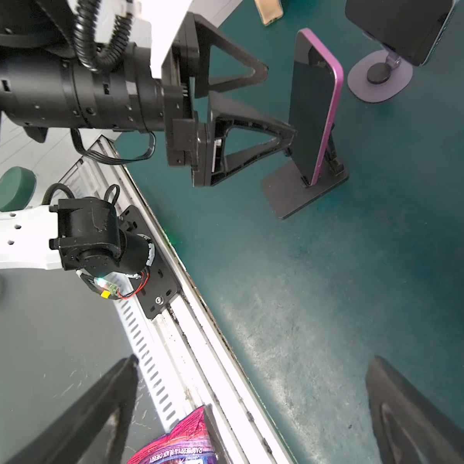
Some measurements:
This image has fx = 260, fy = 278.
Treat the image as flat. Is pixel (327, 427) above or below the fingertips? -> Below.
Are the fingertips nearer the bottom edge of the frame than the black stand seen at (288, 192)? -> Yes.
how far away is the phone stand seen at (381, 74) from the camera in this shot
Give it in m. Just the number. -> 0.383
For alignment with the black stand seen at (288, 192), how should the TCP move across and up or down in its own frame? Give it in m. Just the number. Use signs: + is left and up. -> -0.058, -0.047
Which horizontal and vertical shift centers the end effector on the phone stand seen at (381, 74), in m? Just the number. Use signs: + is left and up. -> -0.194, 0.097
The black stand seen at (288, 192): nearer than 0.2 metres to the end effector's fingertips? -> No.
